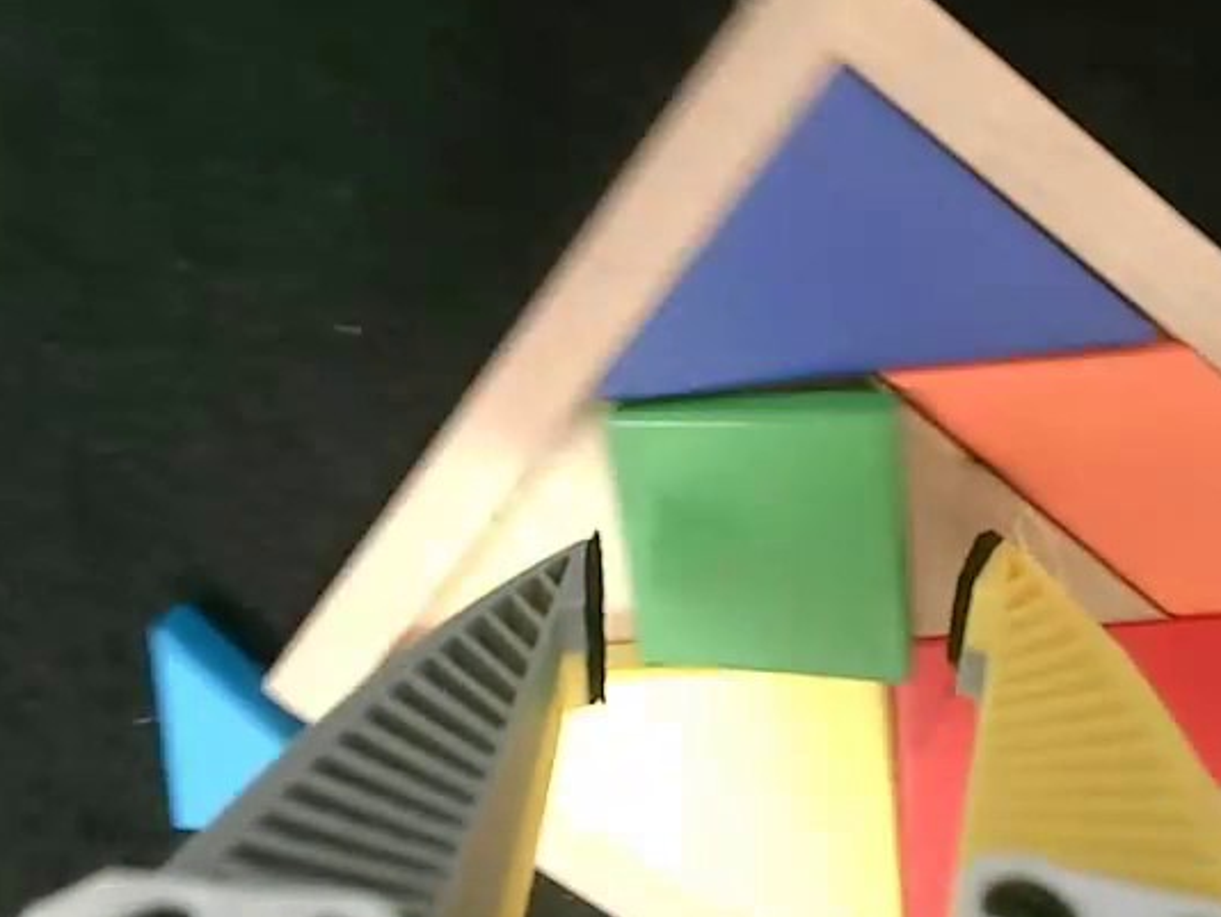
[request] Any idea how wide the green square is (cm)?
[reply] I'd estimate 3.3 centimeters.
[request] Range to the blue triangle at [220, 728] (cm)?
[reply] It's 14.5 centimeters away.
